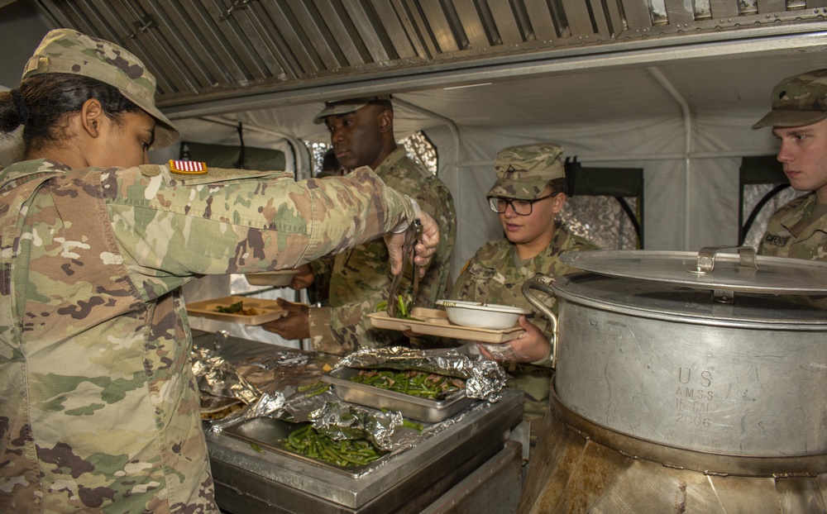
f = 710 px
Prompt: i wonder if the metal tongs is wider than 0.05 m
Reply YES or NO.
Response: NO

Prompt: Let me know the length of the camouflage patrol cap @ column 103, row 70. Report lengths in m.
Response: 0.28 m

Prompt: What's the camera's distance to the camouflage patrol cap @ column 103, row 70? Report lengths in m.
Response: 1.20 m

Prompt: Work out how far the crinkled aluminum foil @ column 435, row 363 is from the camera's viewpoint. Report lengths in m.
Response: 1.61 m

